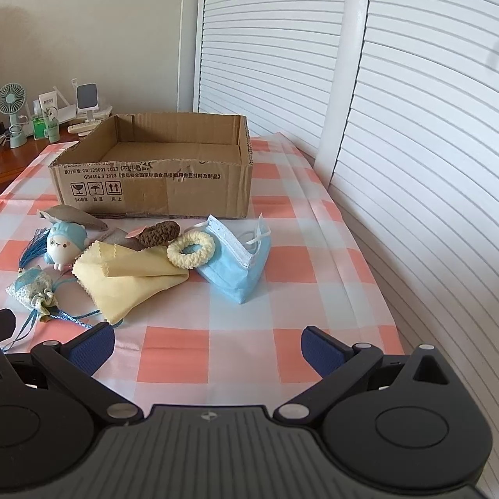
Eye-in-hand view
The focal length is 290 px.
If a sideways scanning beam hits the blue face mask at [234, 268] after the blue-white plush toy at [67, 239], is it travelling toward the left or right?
right
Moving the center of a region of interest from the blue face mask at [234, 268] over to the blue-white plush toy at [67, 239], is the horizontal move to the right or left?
left
